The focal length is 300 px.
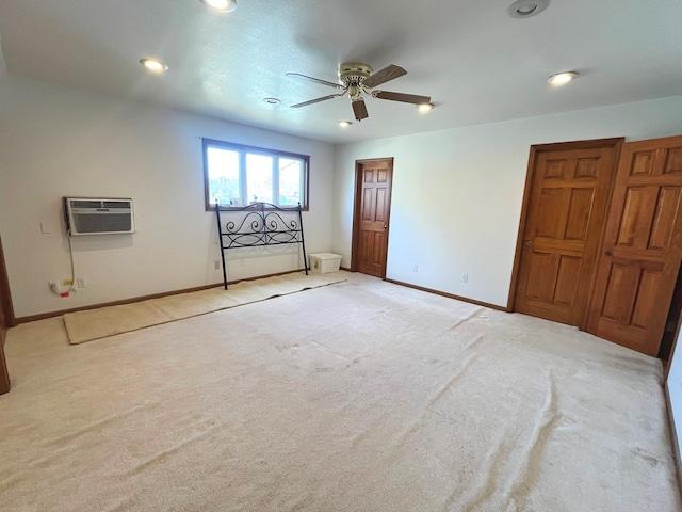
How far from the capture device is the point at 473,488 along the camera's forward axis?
147cm

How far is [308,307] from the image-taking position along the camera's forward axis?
3799mm

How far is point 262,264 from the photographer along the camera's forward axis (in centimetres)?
504

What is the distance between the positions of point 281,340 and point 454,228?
9.46 ft

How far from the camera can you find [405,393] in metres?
2.18

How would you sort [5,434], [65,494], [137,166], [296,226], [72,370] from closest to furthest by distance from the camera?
[65,494], [5,434], [72,370], [137,166], [296,226]

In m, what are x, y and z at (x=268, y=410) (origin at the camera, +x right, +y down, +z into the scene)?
(-0.48, 1.01, 1.95)

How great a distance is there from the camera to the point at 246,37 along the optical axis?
200cm

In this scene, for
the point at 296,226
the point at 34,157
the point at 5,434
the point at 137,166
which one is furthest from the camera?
the point at 296,226

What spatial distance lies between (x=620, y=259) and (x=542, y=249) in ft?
2.44

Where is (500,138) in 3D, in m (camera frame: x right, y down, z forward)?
(2.01, -1.48, 3.75)

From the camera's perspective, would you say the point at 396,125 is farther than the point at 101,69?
Yes

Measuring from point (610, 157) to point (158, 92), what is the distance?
4779mm

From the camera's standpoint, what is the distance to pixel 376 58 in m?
2.22

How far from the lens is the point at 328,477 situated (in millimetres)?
1496

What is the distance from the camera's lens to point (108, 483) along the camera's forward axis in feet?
4.65

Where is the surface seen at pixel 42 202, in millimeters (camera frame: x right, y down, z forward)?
(-3048, -549, 3039)

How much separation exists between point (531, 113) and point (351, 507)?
13.2 ft

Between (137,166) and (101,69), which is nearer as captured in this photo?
(101,69)

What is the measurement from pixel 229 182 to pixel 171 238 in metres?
1.17

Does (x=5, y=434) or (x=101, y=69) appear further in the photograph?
(x=101, y=69)

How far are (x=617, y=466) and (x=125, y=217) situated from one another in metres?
4.72

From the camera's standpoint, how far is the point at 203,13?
1.75 m
